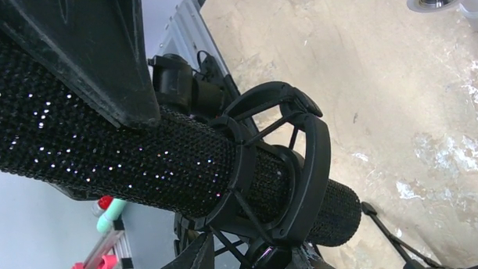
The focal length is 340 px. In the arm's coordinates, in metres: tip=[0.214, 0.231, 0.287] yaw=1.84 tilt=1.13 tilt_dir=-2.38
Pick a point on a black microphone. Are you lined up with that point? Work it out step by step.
Black microphone: pixel (5, 120)
Spot straight below the gripper: (328, 236)
Gap right in the picture ≈ -0.005 m
Gap up in the picture ≈ 0.037 m
Picture right, in the arm's axes = (cos(yaw), sin(yaw)) = (cos(1.84), sin(1.84)) = (-0.266, 0.964)
Picture up, in the arm's axes = (-sin(yaw), cos(yaw)) = (-0.964, -0.266)
Move = gap right × picture right + gap up × picture up = -0.005 × (-0.266, 0.964) + 0.037 × (-0.964, -0.266) = (-0.034, -0.015) m
Goal = tip + move = (0.214, 0.231) + (-0.034, -0.015) = (0.180, 0.216) m
Length of the move = √((-0.034)² + (-0.015)²) = 0.037 m
Lined up (within 0.02 m)? 0.037 ≥ 0.02, so no
